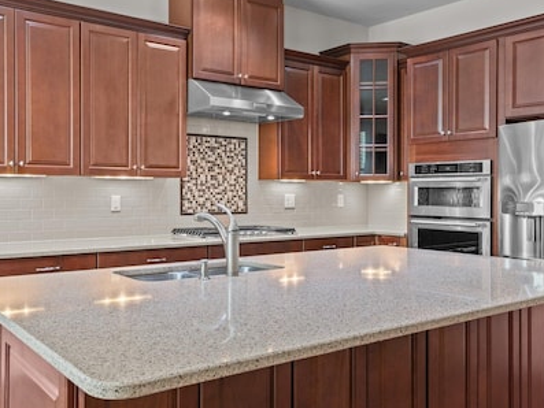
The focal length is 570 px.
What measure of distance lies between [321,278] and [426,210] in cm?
281

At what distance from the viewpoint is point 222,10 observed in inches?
165

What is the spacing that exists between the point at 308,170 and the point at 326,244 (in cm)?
71

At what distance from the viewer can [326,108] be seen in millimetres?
5101

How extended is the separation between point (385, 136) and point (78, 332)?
4.19 meters

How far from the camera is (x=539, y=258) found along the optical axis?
12.7 ft

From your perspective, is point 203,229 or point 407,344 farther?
point 203,229

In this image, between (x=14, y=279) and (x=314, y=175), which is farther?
(x=314, y=175)

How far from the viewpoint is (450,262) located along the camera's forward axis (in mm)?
2705

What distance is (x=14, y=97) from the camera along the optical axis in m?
3.37

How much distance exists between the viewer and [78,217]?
4.00 metres

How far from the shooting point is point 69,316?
1532 mm

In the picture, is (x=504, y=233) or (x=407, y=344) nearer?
(x=407, y=344)

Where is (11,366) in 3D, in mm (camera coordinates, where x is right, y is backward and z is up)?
(-728, -1594, -453)

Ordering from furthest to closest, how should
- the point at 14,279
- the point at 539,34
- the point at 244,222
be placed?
the point at 244,222, the point at 539,34, the point at 14,279

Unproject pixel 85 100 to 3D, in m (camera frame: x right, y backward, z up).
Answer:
(-1.21, -3.65, 0.67)

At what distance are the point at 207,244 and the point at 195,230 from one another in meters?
0.47

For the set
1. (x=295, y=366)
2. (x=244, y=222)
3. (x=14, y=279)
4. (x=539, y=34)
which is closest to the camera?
(x=295, y=366)

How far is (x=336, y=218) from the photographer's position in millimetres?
5635

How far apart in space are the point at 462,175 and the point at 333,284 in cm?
275

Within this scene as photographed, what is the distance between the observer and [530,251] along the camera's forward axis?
391 cm

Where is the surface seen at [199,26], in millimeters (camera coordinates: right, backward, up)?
(-529, -4090, 1292)

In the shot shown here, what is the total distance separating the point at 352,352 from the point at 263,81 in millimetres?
3103
